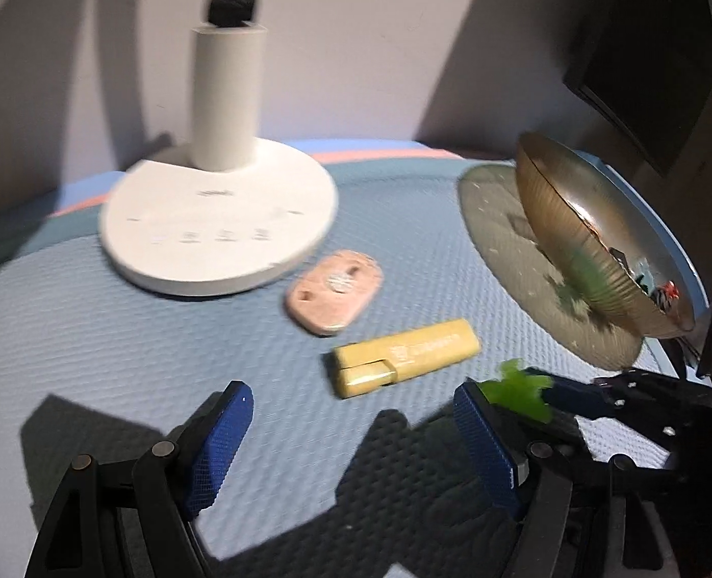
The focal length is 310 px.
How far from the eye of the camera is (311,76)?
23.2 centimetres

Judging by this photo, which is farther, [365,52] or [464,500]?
[365,52]

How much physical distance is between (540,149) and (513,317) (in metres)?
0.233

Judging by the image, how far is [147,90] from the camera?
17.3cm

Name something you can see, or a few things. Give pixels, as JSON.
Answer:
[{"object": "mat", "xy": [74, 329]}]

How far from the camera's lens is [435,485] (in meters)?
0.114

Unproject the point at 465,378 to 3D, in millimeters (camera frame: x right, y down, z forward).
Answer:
(58, 47, 153)

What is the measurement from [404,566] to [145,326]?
0.159 m

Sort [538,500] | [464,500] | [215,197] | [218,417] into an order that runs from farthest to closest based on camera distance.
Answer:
[215,197], [464,500], [218,417], [538,500]

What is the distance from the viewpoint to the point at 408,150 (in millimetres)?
320

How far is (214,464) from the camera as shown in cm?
7.3

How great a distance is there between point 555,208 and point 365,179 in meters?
0.150

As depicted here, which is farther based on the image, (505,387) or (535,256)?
(535,256)

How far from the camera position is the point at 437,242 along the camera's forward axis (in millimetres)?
217

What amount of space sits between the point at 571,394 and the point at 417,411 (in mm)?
80

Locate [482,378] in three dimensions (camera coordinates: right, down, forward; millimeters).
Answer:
(69, 48, 156)

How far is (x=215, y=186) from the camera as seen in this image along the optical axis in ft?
0.584

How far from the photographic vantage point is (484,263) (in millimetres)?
218
